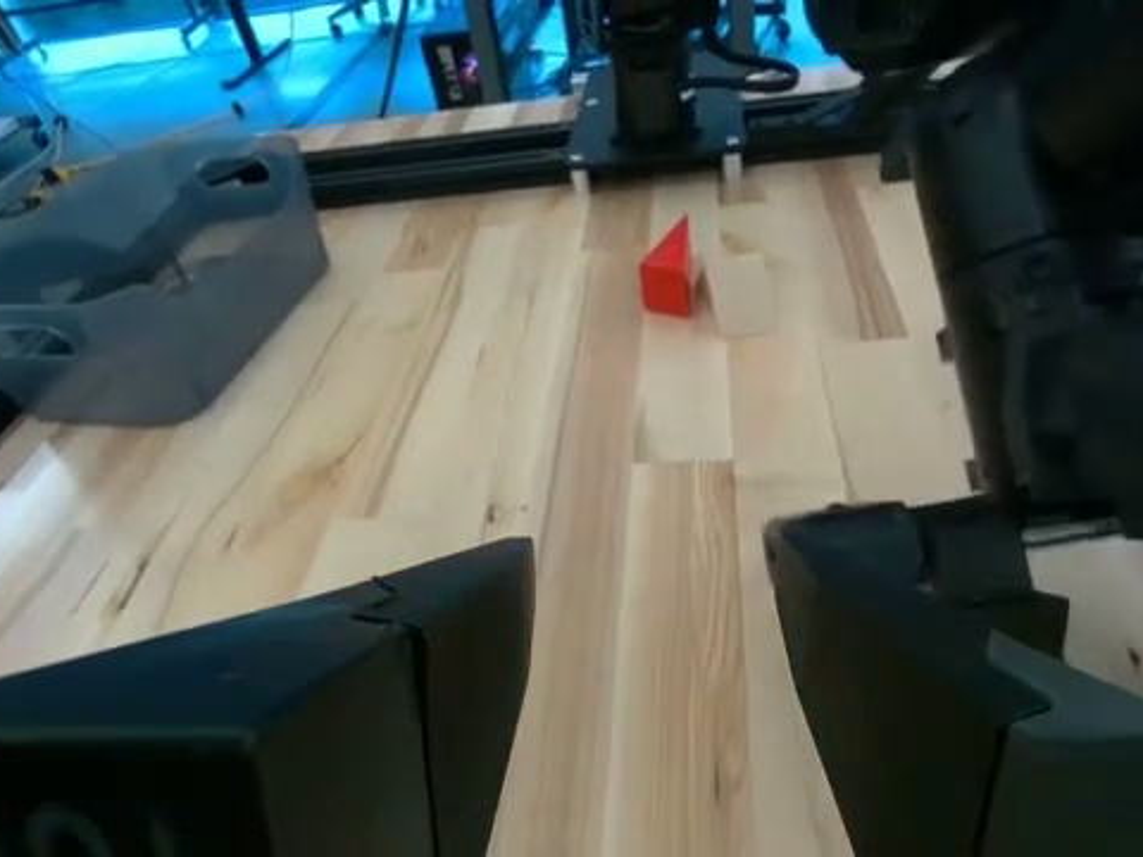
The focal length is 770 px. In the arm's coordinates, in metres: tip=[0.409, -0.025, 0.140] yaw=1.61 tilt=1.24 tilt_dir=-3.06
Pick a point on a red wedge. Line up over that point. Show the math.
Red wedge: at (667, 267)
Where the gripper would land: below the image
Gap right in the image ≈ 0.022 m
Gap up in the image ≈ 0.301 m
Image right, in the arm's axes = (cos(yaw), sin(yaw)) = (cos(1.61), sin(1.61)) = (-0.039, 0.999)
Image up, in the arm's axes = (-sin(yaw), cos(yaw)) = (-0.999, -0.039)
Move = gap right × image right + gap up × image up = 0.022 × (-0.039, 0.999) + 0.301 × (-0.999, -0.039) = (-0.302, 0.010) m
Goal = tip + move = (0.409, -0.025) + (-0.302, 0.010) = (0.107, -0.015) m
Length of the move = √((-0.302)² + 0.010²) = 0.302 m
Already lined up (within 0.02 m)? 0.302 ≥ 0.02, so no
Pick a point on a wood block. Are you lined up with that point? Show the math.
Wood block: at (746, 291)
Where the gripper would land: below the image
Gap right in the image ≈ 0.064 m
Gap up in the image ≈ 0.306 m
Image right, in the arm's axes = (cos(yaw), sin(yaw)) = (cos(1.61), sin(1.61)) = (-0.039, 0.999)
Image up, in the arm's axes = (-sin(yaw), cos(yaw)) = (-0.999, -0.039)
Move = gap right × image right + gap up × image up = 0.064 × (-0.039, 0.999) + 0.306 × (-0.999, -0.039) = (-0.308, 0.052) m
Goal = tip + move = (0.409, -0.025) + (-0.308, 0.052) = (0.101, 0.027) m
Length of the move = √((-0.308)² + 0.052²) = 0.312 m
Lined up (within 0.02 m)? 0.312 ≥ 0.02, so no
